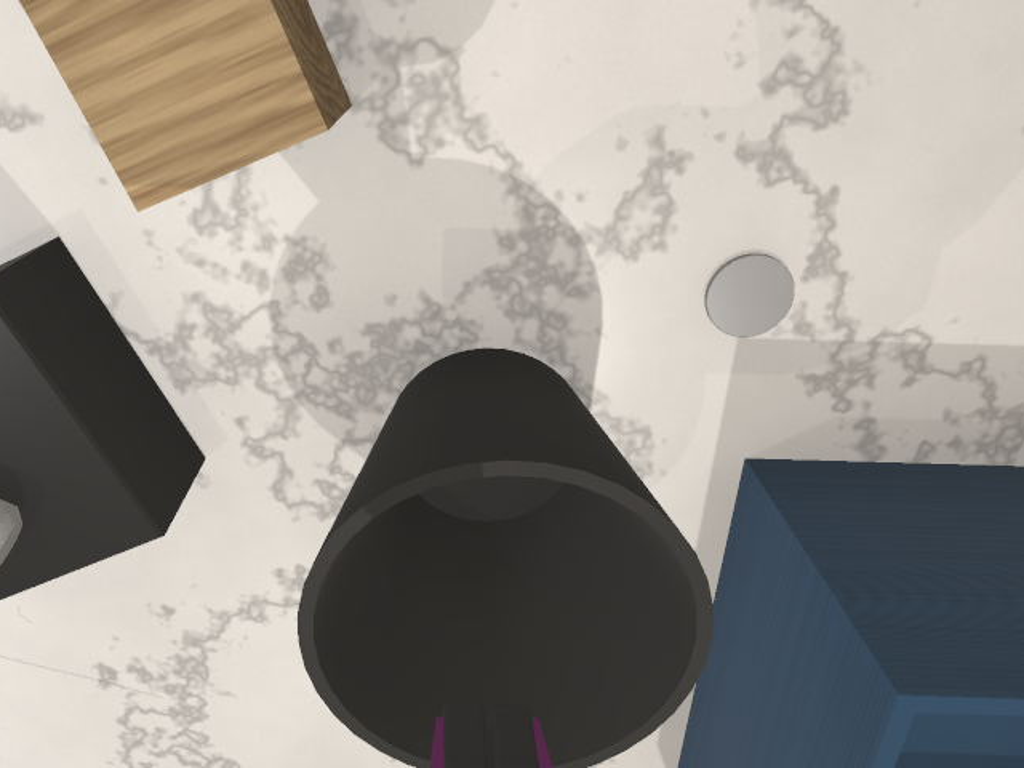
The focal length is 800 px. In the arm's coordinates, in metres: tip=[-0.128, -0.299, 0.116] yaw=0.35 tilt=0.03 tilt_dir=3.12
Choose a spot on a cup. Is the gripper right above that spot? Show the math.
Cup: pixel (503, 573)
Going straight down, the gripper lands at: (468, 407)
Error right in the picture ≈ 0.010 m
Error up in the picture ≈ -0.039 m
Picture right, in the arm's axes = (cos(yaw), sin(yaw)) = (cos(0.35), sin(0.35)) = (0.939, 0.343)
Picture up, in the arm's axes = (-sin(yaw), cos(yaw)) = (-0.343, 0.939)
Move = error right × picture right + error up × picture up = 0.010 × (0.939, 0.343) + (-0.039) × (-0.343, 0.939) = (0.023, -0.033) m
Target = tip + move = (-0.128, -0.299) + (0.023, -0.033) = (-0.105, -0.332) m
Distance to move = √(0.023² + (-0.033)²) = 0.040 m
Lined up (within 0.02 m)? 0.040 ≥ 0.02, so no
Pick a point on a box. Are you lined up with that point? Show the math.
Box: pixel (8, 421)
Going straight down, the gripper lands at: (468, 407)
Error right in the picture ≈ -0.104 m
Error up in the picture ≈ 0.010 m
Picture right, in the arm's axes = (cos(yaw), sin(yaw)) = (cos(0.35), sin(0.35)) = (0.939, 0.343)
Picture up, in the arm's axes = (-sin(yaw), cos(yaw)) = (-0.343, 0.939)
Move = error right × picture right + error up × picture up = -0.104 × (0.939, 0.343) + 0.010 × (-0.343, 0.939) = (-0.101, -0.026) m
Target = tip + move = (-0.128, -0.299) + (-0.101, -0.026) = (-0.229, -0.325) m
Distance to move = √((-0.101)² + (-0.026)²) = 0.104 m
Lined up (within 0.02 m)? 0.104 ≥ 0.02, so no
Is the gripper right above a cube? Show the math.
Cube: pixel (191, 84)
Going straight down, the gripper lands at: (468, 407)
Error right in the picture ≈ -0.055 m
Error up in the picture ≈ 0.083 m
Picture right, in the arm's axes = (cos(yaw), sin(yaw)) = (cos(0.35), sin(0.35)) = (0.939, 0.343)
Picture up, in the arm's axes = (-sin(yaw), cos(yaw)) = (-0.343, 0.939)
Move = error right × picture right + error up × picture up = -0.055 × (0.939, 0.343) + 0.083 × (-0.343, 0.939) = (-0.080, 0.059) m
Target = tip + move = (-0.128, -0.299) + (-0.080, 0.059) = (-0.208, -0.240) m
Distance to move = √((-0.080)² + 0.059²) = 0.099 m
Lined up (within 0.02 m)? 0.099 ≥ 0.02, so no
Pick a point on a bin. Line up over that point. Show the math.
Bin: pixel (909, 620)
Going straight down, the gripper lands at: (468, 407)
Error right in the picture ≈ 0.089 m
Error up in the picture ≈ -0.015 m
Picture right, in the arm's axes = (cos(yaw), sin(yaw)) = (cos(0.35), sin(0.35)) = (0.939, 0.343)
Picture up, in the arm's axes = (-sin(yaw), cos(yaw)) = (-0.343, 0.939)
Move = error right × picture right + error up × picture up = 0.089 × (0.939, 0.343) + (-0.015) × (-0.343, 0.939) = (0.089, 0.016) m
Target = tip + move = (-0.128, -0.299) + (0.089, 0.016) = (-0.039, -0.283) m
Distance to move = √(0.089² + 0.016²) = 0.090 m
Lined up to begin with (within 0.02 m)? 0.090 ≥ 0.02, so no
